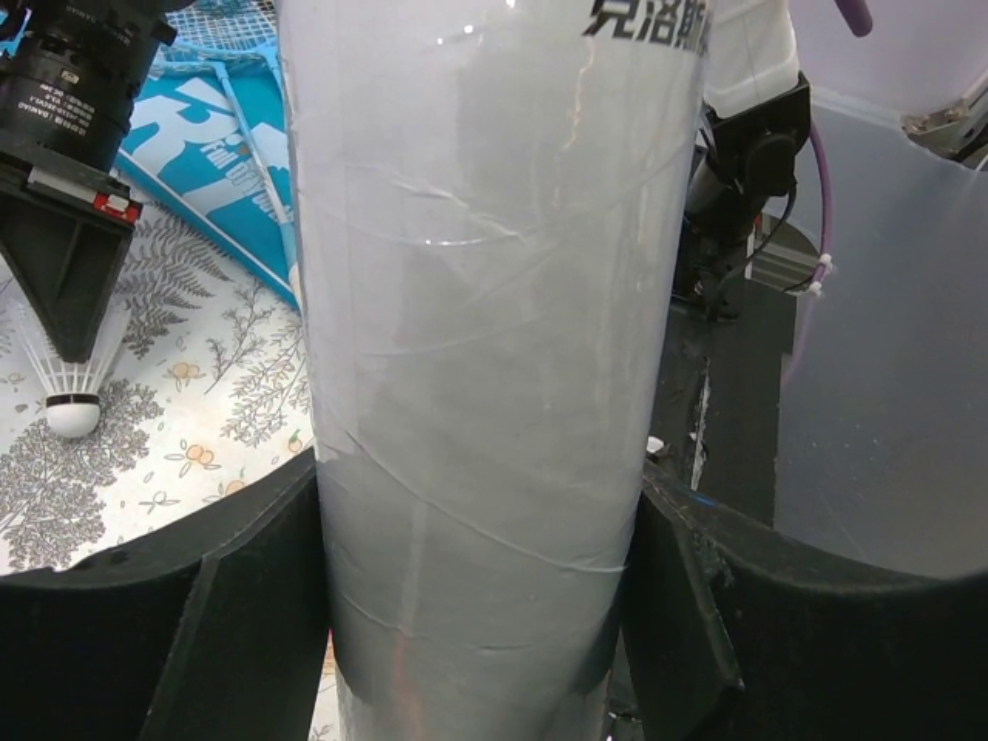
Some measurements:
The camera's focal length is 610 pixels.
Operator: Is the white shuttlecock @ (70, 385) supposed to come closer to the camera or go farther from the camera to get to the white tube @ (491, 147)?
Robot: closer
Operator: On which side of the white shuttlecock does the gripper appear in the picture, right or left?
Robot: right
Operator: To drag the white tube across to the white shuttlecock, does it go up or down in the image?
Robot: down
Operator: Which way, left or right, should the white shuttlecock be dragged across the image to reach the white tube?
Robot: right
